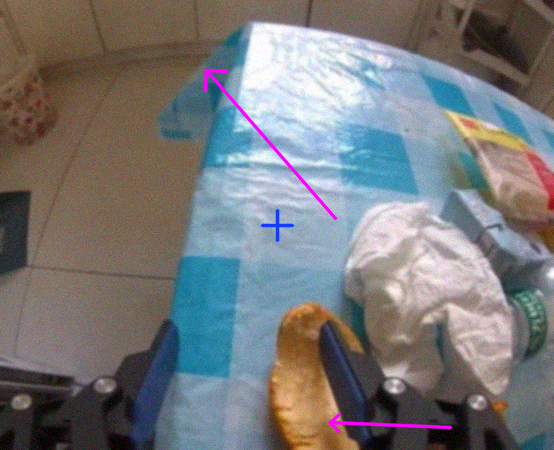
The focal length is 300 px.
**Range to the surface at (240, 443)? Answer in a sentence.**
The camera depth at the surface at (240, 443) is 10.1 centimeters.

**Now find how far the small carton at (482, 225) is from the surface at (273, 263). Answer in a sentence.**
The segment joining the surface at (273, 263) and the small carton at (482, 225) has a length of 10.3 centimeters.

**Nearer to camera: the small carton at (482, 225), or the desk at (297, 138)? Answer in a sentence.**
For the small carton at (482, 225) versus the desk at (297, 138), closer to the camera is the small carton.

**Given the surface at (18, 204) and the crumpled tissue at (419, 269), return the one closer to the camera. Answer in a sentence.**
In the depth comparison of the surface at (18, 204) and the crumpled tissue at (419, 269), the closer one is the crumpled tissue at (419, 269).

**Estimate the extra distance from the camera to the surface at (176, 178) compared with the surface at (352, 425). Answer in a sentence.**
The difference in camera distance, the surface at (176, 178) minus the surface at (352, 425), is 61.3 centimeters.

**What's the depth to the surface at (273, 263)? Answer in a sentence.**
The camera sees the surface at (273, 263) at a depth of 14.4 centimeters.

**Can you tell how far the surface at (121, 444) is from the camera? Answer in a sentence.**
The surface at (121, 444) sits 5.3 centimeters from the camera.

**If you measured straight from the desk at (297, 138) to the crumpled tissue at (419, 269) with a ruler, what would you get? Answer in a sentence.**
The desk at (297, 138) and the crumpled tissue at (419, 269) are 11.1 centimeters apart.

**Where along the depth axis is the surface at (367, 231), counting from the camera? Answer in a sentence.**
From where the picture was taken, the surface at (367, 231) is about 14.1 centimeters away.

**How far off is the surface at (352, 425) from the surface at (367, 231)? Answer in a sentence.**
The real-world distance between the surface at (367, 231) and the surface at (352, 425) is approximately 9.1 centimeters.

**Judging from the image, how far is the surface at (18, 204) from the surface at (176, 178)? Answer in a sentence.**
The vector from the surface at (18, 204) to the surface at (176, 178) has a length of 46.6 centimeters.

